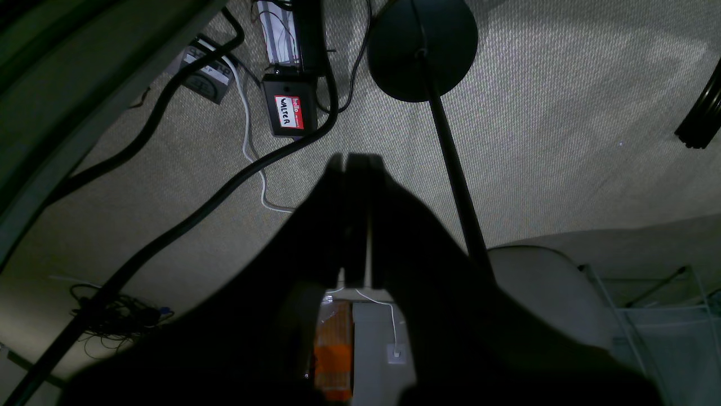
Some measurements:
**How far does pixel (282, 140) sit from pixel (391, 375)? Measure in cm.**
117.8 cm.

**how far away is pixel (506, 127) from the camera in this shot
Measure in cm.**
76.7 cm.

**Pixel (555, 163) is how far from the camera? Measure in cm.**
85.7 cm.

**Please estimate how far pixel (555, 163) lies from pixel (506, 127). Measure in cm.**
21.3 cm.

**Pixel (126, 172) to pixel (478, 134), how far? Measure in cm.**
97.6 cm.

